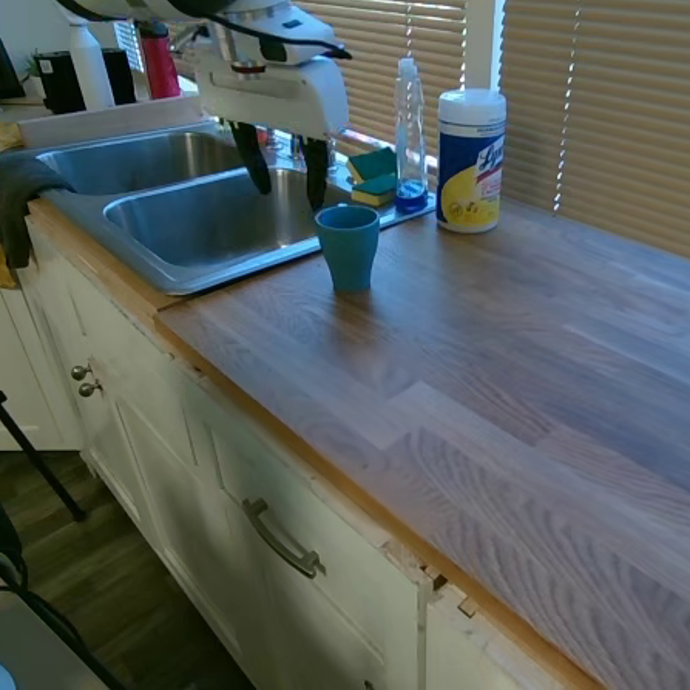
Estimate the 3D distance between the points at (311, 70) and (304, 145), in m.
0.092
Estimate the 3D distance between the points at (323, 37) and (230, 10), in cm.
8.8
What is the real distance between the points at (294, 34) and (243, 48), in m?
0.054
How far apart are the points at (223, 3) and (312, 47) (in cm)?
8.9
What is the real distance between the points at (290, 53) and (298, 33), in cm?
2.6
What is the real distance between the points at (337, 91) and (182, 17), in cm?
15.3
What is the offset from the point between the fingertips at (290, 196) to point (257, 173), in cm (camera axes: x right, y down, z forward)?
-4.0, -2.7, -0.4
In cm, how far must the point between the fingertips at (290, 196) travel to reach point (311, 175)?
7.0
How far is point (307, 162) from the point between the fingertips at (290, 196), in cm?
7.9
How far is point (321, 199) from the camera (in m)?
0.715
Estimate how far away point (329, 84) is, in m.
0.602
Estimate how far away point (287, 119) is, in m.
0.641
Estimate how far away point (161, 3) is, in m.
0.497
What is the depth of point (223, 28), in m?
0.585
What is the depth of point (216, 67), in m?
0.659
